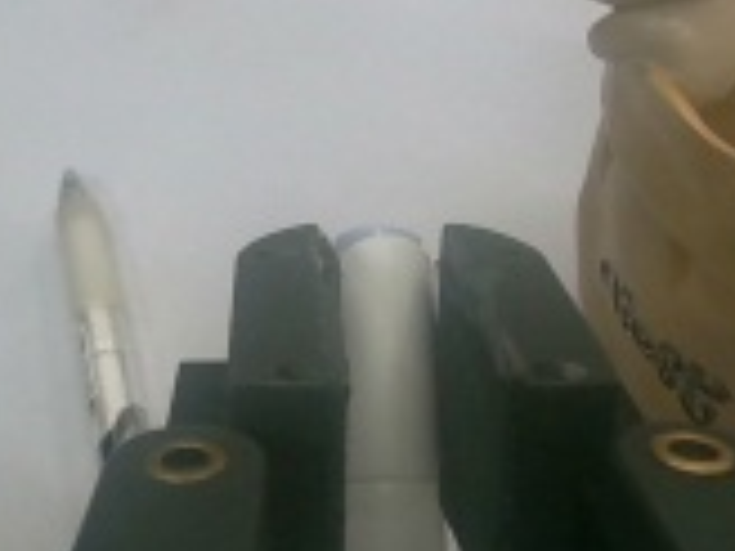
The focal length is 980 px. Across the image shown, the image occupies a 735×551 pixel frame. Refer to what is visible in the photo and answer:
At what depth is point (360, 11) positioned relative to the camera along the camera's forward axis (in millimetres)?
284

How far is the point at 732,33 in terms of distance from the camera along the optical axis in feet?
0.41

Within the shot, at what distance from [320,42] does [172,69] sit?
4.4 centimetres

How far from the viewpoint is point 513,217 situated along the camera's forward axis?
223 mm

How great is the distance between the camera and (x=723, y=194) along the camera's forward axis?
121 millimetres

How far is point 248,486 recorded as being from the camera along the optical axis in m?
0.07

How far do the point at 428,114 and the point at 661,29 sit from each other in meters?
0.13

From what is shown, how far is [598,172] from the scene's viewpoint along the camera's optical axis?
6.40 inches

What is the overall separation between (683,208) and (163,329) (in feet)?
0.42

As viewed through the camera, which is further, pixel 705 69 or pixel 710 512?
pixel 705 69

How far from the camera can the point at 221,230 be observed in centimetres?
23.8

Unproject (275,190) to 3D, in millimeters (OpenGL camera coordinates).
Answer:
(-23, 21, -243)

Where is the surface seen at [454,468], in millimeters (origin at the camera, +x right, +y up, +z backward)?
(8, -19, -95)

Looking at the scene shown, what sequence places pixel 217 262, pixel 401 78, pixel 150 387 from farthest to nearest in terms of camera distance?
pixel 401 78 → pixel 217 262 → pixel 150 387

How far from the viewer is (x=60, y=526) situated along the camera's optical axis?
19.1 centimetres

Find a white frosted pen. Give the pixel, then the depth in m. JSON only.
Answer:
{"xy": [387, 454], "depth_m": 0.100}

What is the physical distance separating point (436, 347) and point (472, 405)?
0.055ft

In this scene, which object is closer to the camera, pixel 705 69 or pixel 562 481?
pixel 562 481
